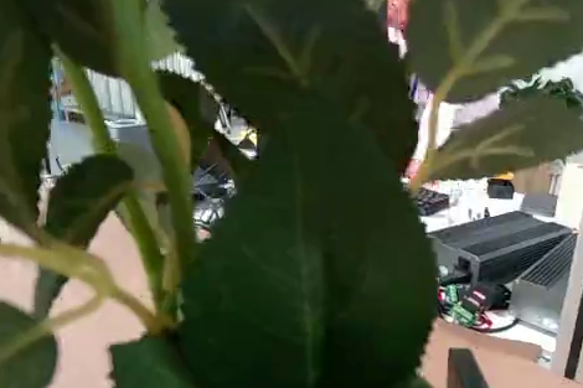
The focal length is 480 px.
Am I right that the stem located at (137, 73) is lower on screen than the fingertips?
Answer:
Nope.
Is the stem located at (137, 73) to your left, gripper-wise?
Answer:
Yep.
